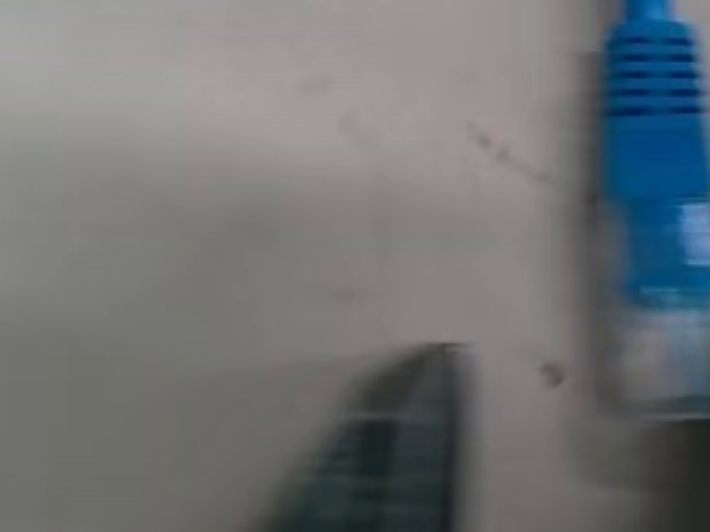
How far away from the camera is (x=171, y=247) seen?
4.50 inches

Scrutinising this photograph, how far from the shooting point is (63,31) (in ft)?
0.42

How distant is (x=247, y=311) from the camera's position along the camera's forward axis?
0.11m

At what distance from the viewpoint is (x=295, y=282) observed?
110 mm

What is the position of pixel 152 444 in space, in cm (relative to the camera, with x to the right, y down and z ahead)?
(-1.9, 1.7, 10.4)

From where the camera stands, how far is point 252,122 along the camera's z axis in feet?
0.39

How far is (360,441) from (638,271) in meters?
0.03

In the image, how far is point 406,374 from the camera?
10.1cm

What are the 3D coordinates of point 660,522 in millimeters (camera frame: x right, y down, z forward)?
(27, 23, 92)

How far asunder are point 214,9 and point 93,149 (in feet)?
0.07

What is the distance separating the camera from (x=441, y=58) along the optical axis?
4.68 inches

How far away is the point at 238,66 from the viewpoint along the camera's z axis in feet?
0.40

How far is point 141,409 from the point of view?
10.6 cm

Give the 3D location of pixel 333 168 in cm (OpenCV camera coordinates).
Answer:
(-0.2, -1.0, 11.5)

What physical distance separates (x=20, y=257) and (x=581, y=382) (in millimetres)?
59

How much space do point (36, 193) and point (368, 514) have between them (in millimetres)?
58
